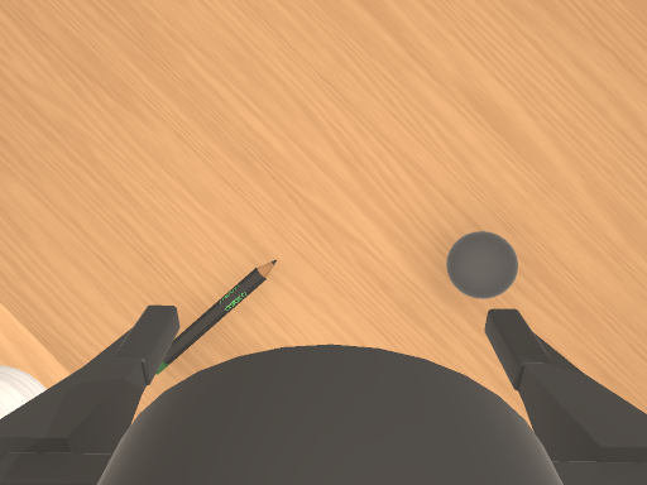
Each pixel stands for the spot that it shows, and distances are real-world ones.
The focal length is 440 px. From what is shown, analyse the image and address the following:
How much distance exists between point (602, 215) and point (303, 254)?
191 millimetres

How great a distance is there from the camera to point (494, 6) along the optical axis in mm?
283

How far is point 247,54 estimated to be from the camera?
28.4cm

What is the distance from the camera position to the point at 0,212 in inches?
11.19

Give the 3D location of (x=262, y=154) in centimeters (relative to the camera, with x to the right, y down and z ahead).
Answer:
(-3.9, -5.6, 28.3)

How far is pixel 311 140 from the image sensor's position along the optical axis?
283 millimetres

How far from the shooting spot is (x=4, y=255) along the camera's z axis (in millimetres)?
283

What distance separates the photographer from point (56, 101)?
0.936 ft

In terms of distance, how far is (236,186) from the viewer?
0.927ft

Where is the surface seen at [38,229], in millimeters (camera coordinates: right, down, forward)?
(-184, -9, 284)

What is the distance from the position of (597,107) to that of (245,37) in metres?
0.230

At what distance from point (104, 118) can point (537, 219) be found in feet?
0.937

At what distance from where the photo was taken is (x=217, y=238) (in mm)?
282

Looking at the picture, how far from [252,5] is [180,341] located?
219mm
